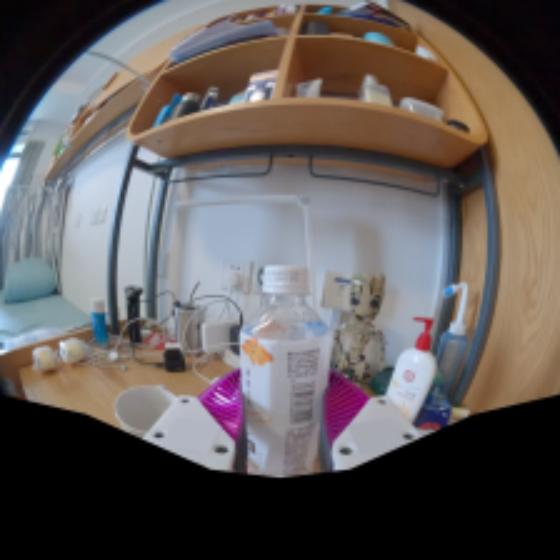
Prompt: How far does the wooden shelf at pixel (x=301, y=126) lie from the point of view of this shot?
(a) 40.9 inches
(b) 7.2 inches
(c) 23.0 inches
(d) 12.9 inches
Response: d

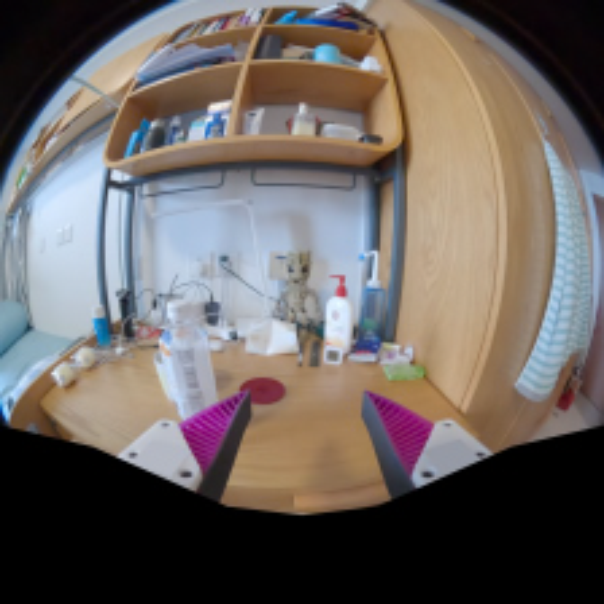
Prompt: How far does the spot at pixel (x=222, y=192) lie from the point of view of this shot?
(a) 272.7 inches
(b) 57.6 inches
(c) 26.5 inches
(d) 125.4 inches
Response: c

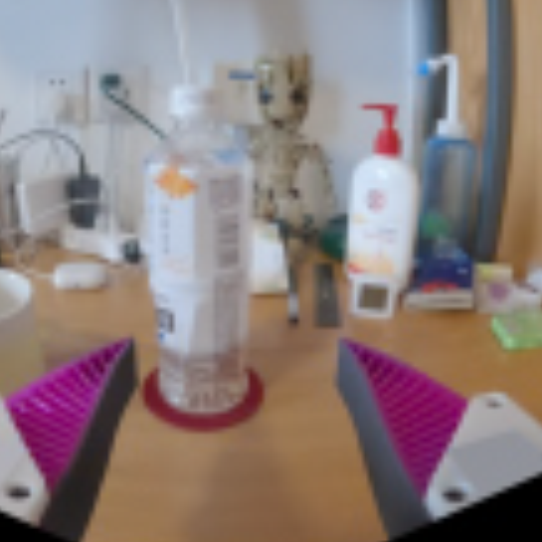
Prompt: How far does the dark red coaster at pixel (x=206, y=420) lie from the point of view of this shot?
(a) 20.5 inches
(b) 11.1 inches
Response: b

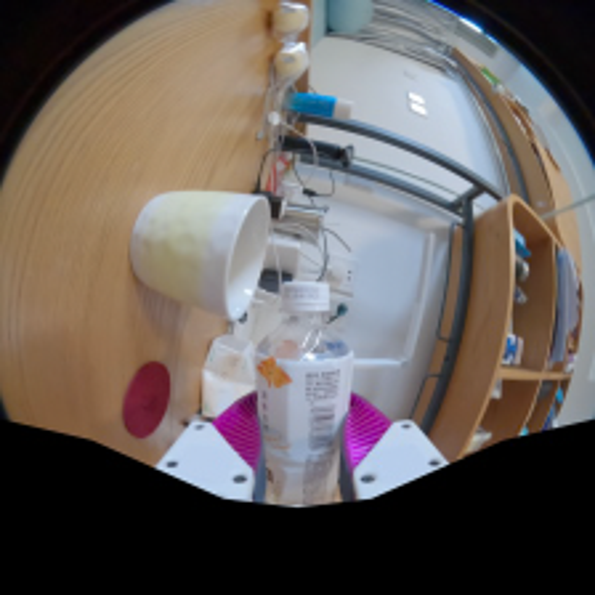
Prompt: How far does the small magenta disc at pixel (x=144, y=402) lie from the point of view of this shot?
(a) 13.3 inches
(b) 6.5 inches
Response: b

